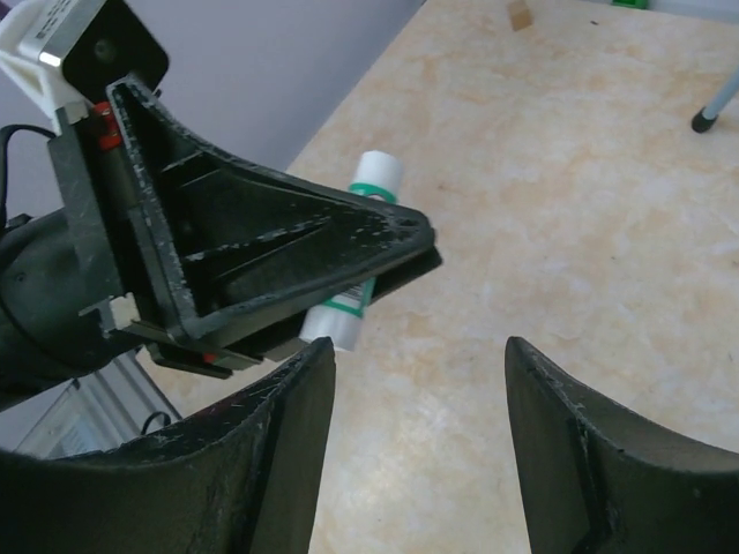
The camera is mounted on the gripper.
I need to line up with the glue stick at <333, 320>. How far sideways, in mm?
Left by 30mm
